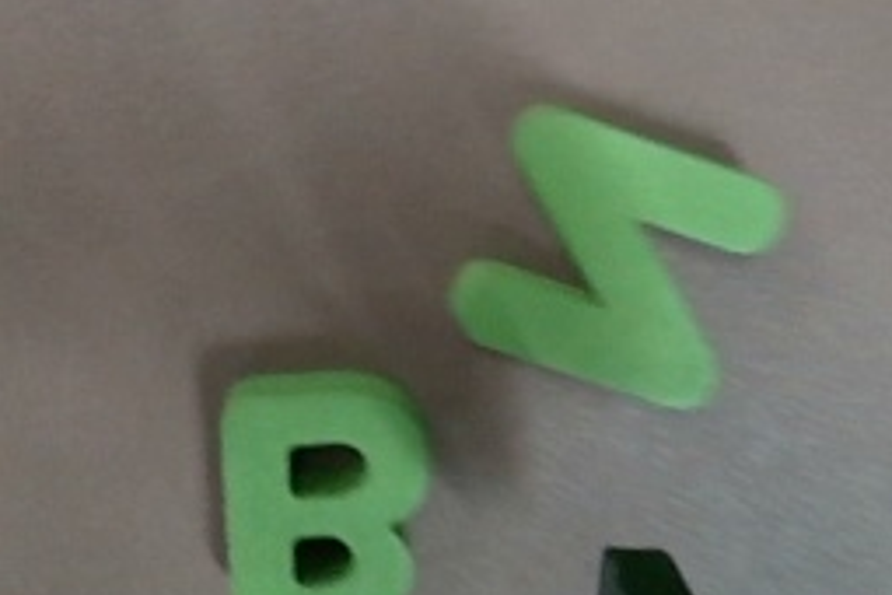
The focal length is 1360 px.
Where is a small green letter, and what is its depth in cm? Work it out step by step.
Location: (327, 453)
Endpoints: (225, 504), (418, 504)
Size in the image = 418 − 225 = 193 px
Physical size ≈ 2.3 cm
Distance = focal length × physical size / size in the image = 1360 × 2.3 / 193 = 16.2 cm
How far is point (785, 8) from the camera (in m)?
0.162
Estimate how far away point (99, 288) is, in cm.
16.6
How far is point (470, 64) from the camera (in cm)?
16.2
